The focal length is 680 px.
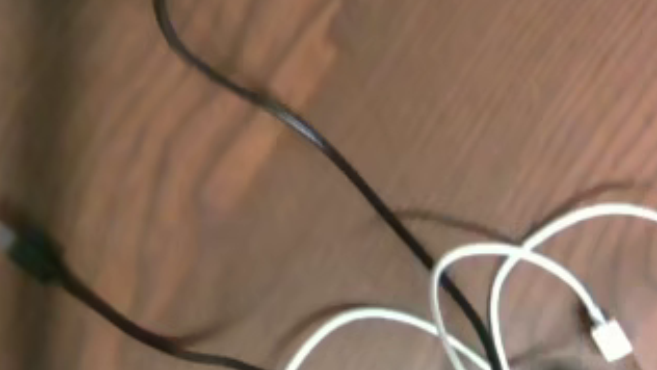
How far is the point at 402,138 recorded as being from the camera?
0.323m

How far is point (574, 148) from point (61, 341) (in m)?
0.259

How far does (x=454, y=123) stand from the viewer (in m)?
0.323

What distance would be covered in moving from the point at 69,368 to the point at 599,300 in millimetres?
250

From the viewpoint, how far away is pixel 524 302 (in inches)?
12.56

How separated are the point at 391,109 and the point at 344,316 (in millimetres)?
100

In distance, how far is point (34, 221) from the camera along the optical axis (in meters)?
0.320

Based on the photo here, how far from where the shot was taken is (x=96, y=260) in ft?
1.048

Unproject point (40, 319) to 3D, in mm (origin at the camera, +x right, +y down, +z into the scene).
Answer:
(-142, 67, 318)

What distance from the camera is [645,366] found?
1.044 ft

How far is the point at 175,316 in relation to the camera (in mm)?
318

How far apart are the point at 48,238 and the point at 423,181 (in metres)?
0.183

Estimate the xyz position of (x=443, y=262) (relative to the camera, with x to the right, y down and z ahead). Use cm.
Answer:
(5.2, 3.6, 31.9)

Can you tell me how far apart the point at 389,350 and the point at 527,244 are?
79mm

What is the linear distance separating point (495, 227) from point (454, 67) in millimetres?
76

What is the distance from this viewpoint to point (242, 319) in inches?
12.54

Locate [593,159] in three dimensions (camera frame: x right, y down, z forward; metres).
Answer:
(0.118, -0.012, 0.322)

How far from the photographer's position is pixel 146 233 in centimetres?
32.0
